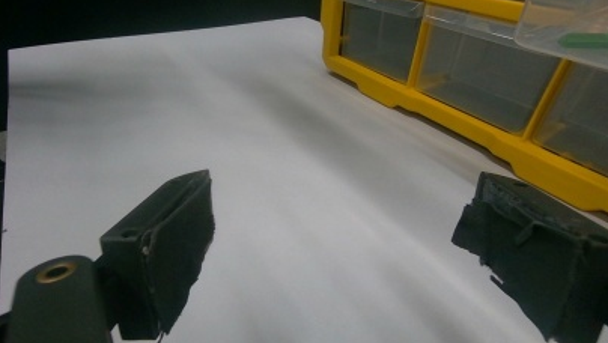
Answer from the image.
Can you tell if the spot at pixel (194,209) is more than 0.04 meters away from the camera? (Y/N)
Y
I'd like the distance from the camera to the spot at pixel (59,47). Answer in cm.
50.0 centimeters, roughly.
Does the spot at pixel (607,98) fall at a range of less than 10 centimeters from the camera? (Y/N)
N
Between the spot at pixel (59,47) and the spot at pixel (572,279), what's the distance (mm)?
646 millimeters or so.
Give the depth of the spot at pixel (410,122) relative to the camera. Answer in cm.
About 33.2 centimeters from the camera.
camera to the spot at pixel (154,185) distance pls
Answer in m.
Its depth is about 0.248 meters.
